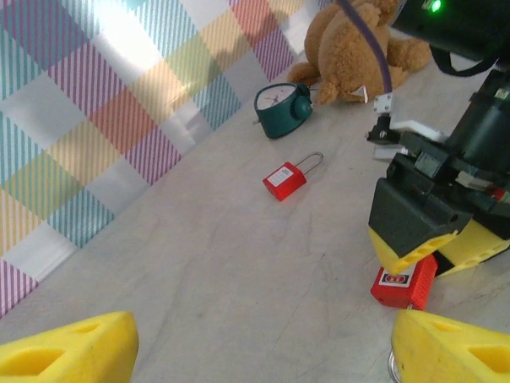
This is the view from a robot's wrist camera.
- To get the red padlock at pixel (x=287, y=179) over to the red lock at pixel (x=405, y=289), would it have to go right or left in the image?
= right
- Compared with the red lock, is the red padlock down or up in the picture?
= up
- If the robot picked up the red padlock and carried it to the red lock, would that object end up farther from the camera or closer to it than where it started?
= closer
